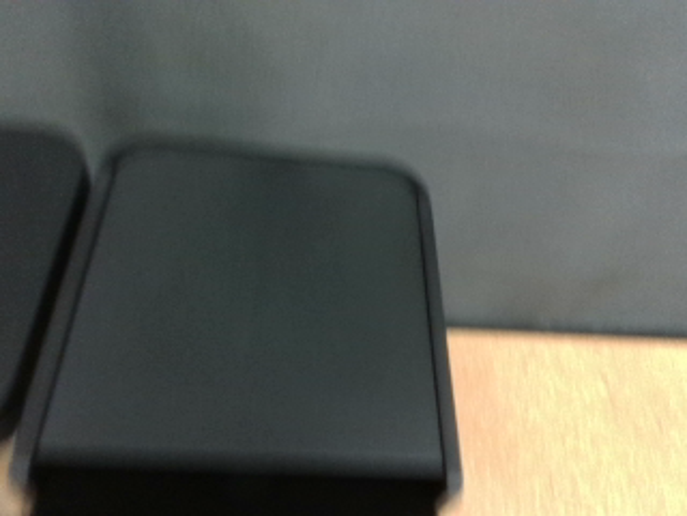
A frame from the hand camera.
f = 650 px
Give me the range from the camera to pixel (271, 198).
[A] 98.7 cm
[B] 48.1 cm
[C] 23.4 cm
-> C
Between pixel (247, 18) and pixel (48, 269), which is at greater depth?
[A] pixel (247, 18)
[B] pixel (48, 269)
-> A
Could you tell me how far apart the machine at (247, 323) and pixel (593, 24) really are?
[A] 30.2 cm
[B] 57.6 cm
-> A
